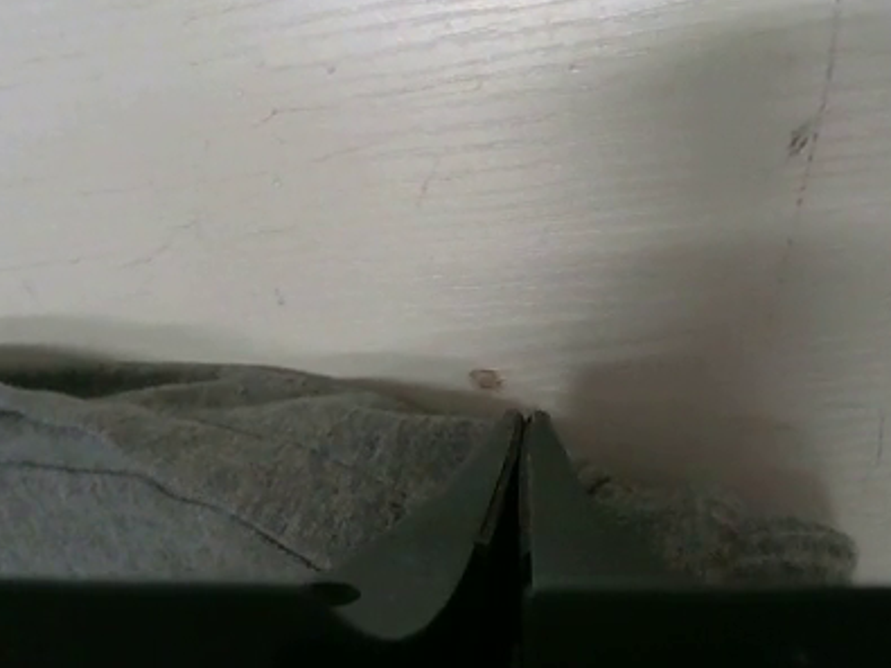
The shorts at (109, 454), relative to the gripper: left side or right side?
left

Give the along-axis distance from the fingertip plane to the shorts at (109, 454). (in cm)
1.0

